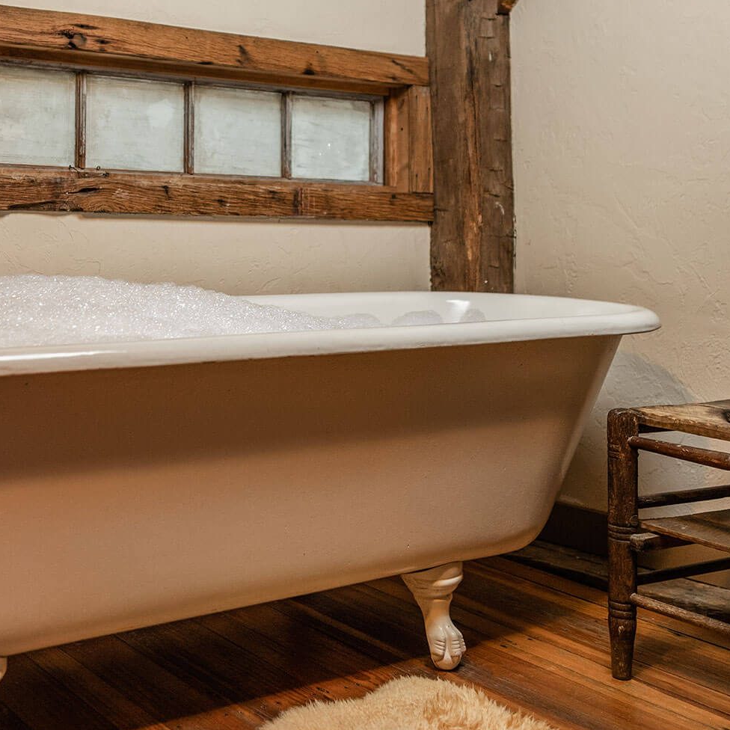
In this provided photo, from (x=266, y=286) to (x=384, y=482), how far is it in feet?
3.43

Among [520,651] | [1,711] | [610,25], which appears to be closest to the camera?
[1,711]

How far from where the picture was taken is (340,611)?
225cm

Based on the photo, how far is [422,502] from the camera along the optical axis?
1.79 metres

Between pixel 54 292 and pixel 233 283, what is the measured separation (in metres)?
0.80

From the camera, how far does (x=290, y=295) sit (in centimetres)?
241

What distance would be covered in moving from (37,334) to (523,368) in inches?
33.3

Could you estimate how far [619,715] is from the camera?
1.72m

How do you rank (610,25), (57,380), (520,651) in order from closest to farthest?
(57,380), (520,651), (610,25)

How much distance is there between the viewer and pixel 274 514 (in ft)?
5.26

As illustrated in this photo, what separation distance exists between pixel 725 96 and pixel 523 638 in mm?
1279

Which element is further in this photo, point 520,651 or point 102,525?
point 520,651

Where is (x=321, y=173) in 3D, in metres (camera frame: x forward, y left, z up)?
(2.85, 0.12, 0.54)

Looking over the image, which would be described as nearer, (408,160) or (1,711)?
(1,711)

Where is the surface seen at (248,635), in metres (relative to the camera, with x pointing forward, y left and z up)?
(2.09, 0.24, -0.57)

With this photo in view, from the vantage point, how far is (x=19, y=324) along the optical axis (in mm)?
1570

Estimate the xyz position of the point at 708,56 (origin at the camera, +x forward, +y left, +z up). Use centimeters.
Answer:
(231, -78, 70)

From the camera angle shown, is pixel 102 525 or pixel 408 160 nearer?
pixel 102 525

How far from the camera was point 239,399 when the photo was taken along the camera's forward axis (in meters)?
1.50

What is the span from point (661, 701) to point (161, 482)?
3.21 feet

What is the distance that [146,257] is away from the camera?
2447 mm

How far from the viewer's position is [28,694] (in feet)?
5.80

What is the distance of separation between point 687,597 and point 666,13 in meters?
1.37
